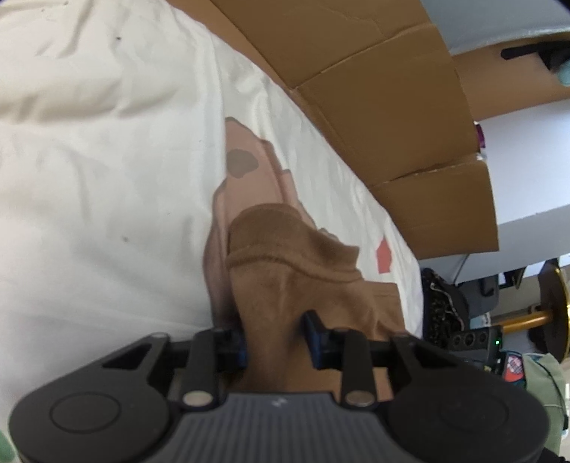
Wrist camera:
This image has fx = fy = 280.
Depth of point x=227, y=181 from the viewer?
15.4 cm.

Which one is closer to the lens, point x=95, y=116 or point x=316, y=25, in this image?
Point x=95, y=116, it seems.

Could you tell me how far apart point x=307, y=78 and point x=95, y=116 really are?
About 27.4 cm apart.

Which has the lower depth value, point x=150, y=107 or point x=384, y=119?
Looks like point x=150, y=107.

